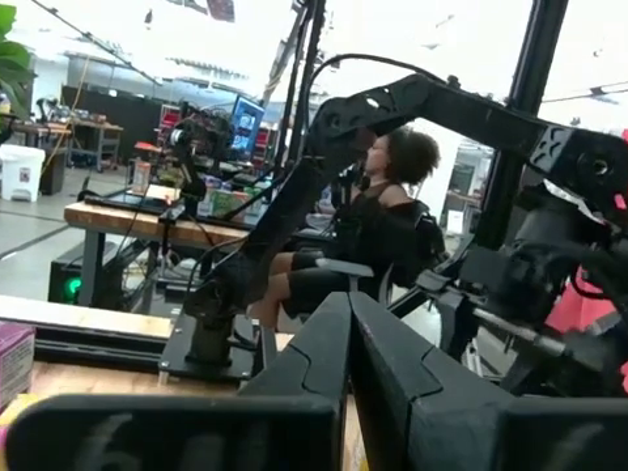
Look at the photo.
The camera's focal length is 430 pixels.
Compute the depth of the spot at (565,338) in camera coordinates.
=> Around 0.35 m.
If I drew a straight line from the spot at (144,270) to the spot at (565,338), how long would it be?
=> Around 2.59 m.
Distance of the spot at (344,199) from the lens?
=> Around 1.77 m.
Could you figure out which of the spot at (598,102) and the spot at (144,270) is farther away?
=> The spot at (598,102).
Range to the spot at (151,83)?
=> Around 4.73 m.
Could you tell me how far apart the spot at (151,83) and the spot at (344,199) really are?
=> Around 3.87 m.
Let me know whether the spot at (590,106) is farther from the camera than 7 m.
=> No.
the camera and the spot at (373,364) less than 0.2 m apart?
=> Yes.
